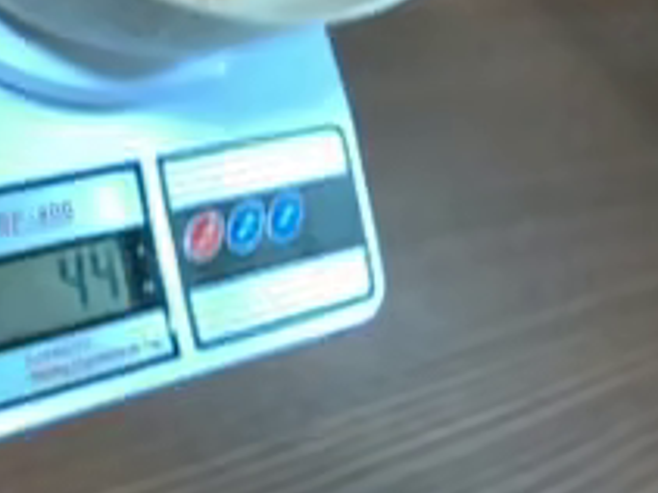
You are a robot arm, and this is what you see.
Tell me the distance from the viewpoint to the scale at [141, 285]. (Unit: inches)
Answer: I'd say 10.8 inches.
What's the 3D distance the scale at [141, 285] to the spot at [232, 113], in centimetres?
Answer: That's roughly 5.9 centimetres.
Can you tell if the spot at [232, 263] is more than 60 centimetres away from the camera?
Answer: no
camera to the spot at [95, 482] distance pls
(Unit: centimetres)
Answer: Roughly 27.2 centimetres from the viewpoint.
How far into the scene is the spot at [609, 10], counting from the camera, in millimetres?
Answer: 445 millimetres, roughly.
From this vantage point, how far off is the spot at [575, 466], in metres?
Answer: The camera is 0.382 metres from the spot at [575, 466].
